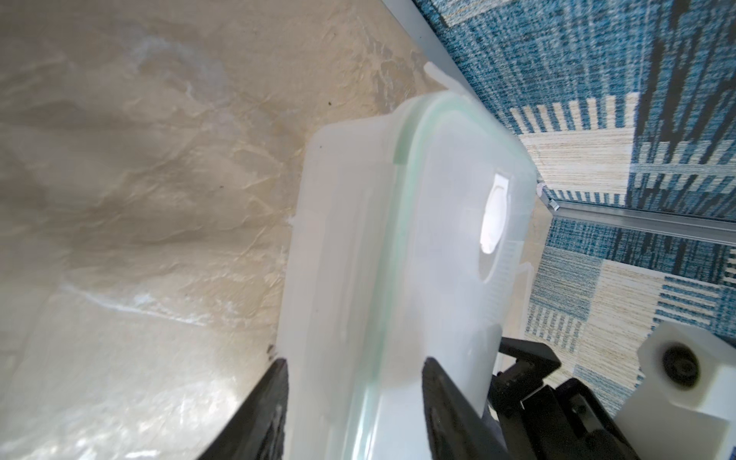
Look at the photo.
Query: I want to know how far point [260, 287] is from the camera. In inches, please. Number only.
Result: 5.1
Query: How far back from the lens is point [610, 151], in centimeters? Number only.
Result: 33.7
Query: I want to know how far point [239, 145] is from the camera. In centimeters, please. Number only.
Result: 11.4
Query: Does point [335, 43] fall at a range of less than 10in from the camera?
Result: Yes.
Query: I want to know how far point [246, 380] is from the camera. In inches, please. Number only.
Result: 5.2
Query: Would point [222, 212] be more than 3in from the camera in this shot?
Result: Yes.
